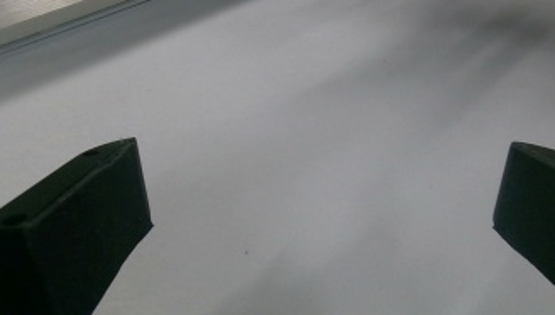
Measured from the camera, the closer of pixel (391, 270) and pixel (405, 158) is pixel (391, 270).
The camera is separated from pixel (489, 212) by 0.16 meters.
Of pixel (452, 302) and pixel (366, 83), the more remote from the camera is pixel (366, 83).
